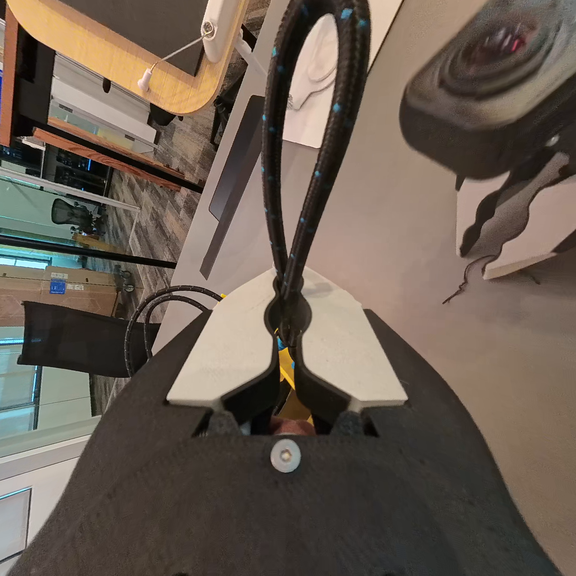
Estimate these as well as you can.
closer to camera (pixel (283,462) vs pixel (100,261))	pixel (283,462)
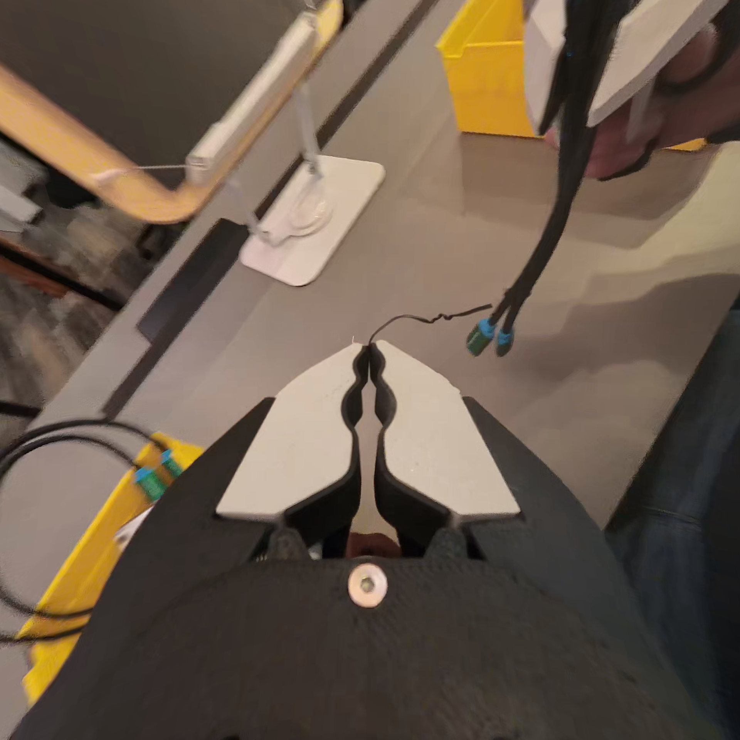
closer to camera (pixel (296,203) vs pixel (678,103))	pixel (678,103)
